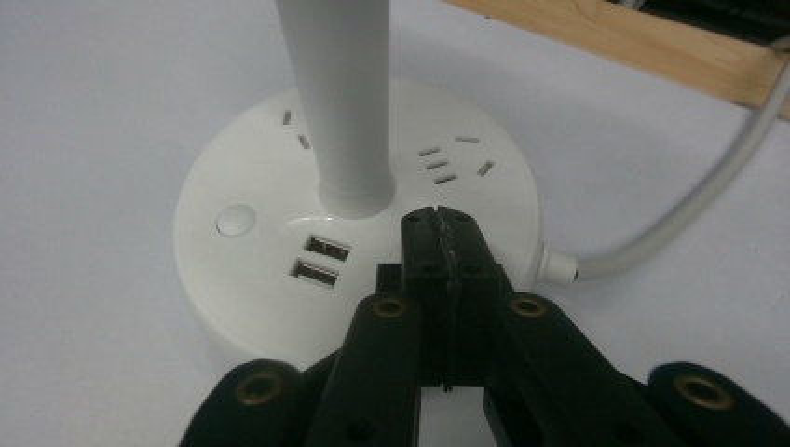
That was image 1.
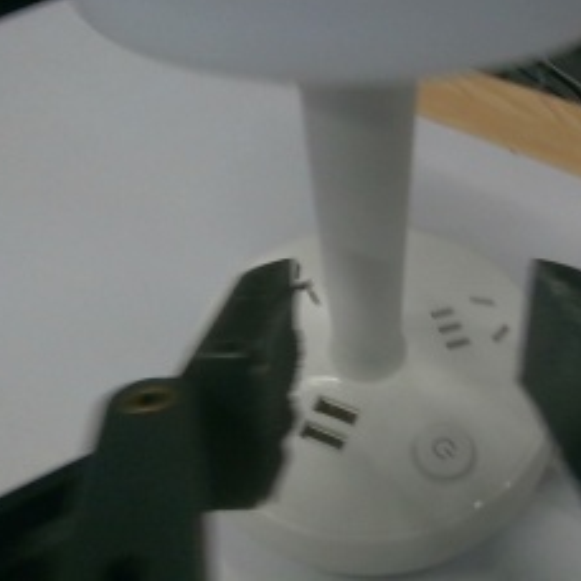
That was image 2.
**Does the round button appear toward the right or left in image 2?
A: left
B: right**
B: right

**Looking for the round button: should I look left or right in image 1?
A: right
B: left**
B: left

